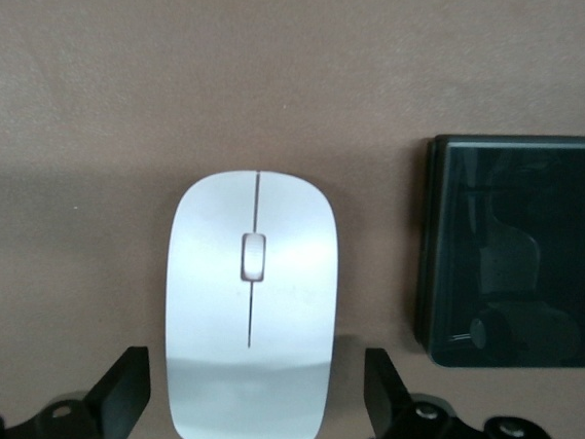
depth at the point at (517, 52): 13.8 cm
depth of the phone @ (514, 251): 13.4 cm
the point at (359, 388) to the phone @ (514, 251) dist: 7.8 cm
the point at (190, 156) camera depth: 14.1 cm
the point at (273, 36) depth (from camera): 13.4 cm
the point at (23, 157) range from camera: 13.8 cm
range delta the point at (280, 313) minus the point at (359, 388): -3.4 cm
